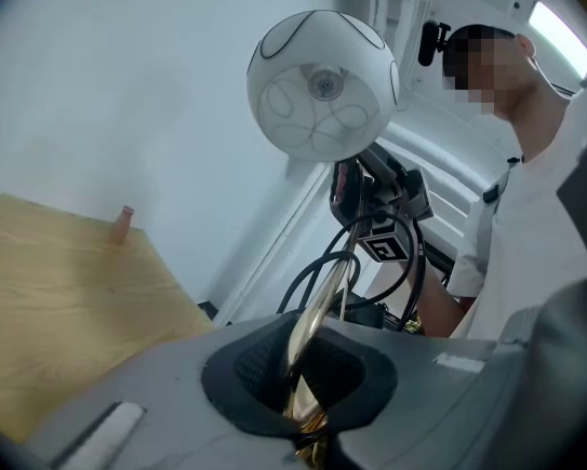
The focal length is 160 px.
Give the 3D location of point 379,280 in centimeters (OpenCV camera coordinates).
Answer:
(75.2, 40.2, 132.7)

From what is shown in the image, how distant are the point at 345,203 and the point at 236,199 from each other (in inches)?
39.20

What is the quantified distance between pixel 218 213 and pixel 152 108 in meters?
0.712

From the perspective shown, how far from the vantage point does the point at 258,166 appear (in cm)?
108.0

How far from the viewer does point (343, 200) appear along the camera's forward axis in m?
0.221

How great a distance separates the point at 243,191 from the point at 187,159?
50.8cm

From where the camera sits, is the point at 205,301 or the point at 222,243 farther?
the point at 205,301

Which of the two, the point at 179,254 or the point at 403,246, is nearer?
the point at 403,246

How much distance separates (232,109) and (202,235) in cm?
76.7

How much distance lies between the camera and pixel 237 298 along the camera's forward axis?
119.3cm

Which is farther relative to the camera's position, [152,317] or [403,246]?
[152,317]

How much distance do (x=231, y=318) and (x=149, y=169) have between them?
3.862ft

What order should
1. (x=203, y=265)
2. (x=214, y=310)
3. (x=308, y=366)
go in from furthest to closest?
(x=214, y=310) > (x=203, y=265) > (x=308, y=366)

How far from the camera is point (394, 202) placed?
210 mm

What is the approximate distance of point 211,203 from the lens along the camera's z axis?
894 millimetres

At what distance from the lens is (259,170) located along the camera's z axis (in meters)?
1.117

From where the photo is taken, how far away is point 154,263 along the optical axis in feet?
1.566

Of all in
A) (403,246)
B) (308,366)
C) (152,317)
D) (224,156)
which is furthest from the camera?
(224,156)

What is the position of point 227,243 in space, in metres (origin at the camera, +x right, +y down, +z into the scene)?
(-0.541, 0.076, 1.281)

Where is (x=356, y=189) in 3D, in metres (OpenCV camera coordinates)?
(0.091, -0.064, 0.221)

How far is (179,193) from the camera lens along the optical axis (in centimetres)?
67.3

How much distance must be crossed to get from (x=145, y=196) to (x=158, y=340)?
56.8cm

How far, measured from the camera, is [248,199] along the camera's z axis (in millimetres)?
1198
